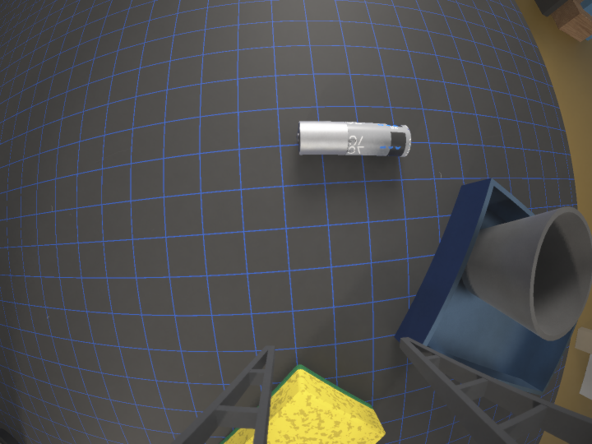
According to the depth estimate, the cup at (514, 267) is 113 mm from the camera.
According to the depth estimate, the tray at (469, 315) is 177 mm from the camera.
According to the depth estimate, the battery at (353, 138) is 158 mm from the camera.
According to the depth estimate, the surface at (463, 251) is 148 mm from the camera.
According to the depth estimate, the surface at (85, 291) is 167 mm from the camera.
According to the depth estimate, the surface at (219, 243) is 173 mm from the camera.
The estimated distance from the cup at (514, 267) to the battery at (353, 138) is 117 mm.
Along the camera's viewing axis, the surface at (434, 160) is 181 mm out.
